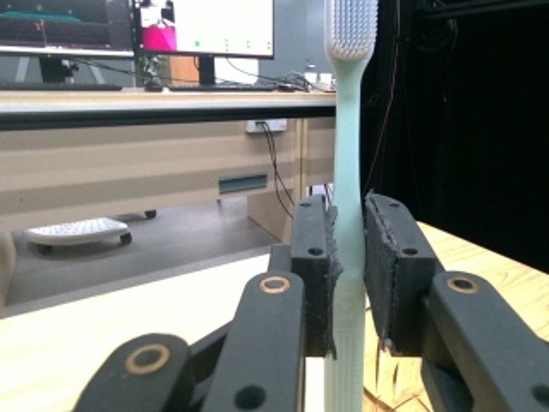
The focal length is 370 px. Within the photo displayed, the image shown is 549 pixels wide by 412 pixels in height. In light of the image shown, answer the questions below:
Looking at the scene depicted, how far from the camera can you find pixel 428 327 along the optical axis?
0.074m

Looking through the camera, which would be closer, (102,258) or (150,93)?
(150,93)

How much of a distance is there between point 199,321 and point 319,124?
1370mm

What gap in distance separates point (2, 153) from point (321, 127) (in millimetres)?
1114

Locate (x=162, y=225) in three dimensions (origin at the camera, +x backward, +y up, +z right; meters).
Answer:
(-2.094, -0.108, -0.606)

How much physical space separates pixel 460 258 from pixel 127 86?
1.614 metres

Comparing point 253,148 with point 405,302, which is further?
point 253,148

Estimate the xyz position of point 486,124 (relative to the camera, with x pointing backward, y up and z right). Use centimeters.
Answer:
(-119.0, 27.5, 71.5)

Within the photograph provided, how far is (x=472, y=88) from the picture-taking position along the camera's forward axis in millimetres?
1220

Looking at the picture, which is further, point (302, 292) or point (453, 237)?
point (453, 237)

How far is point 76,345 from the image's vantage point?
1.014 ft

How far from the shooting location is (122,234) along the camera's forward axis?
185.6cm

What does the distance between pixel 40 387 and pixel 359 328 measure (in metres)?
0.261

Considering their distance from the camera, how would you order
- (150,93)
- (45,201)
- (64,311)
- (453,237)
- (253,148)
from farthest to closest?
(253,148), (150,93), (45,201), (453,237), (64,311)

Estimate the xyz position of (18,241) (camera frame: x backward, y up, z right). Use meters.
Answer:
(-1.876, -0.167, -1.210)

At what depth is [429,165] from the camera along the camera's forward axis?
1443 millimetres

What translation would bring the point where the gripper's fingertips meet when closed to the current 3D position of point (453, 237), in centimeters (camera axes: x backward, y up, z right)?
(-37.8, -3.6, 22.6)

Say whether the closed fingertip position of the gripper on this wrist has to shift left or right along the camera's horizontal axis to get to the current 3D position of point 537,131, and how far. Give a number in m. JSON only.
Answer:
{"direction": "right", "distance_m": 0.765}

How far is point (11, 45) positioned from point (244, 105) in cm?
92.5

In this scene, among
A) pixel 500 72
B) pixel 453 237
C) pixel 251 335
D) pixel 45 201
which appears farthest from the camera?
pixel 45 201

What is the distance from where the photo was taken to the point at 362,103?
1.402 metres

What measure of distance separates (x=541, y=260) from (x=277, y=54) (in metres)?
2.881

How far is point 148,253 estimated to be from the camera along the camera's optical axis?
1773 mm

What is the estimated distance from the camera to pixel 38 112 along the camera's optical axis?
36.46 inches

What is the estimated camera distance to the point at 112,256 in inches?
69.15

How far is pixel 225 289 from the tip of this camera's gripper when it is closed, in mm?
291

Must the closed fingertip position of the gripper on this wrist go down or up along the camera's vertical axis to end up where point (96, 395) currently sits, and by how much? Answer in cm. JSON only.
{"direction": "down", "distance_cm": 1.8}
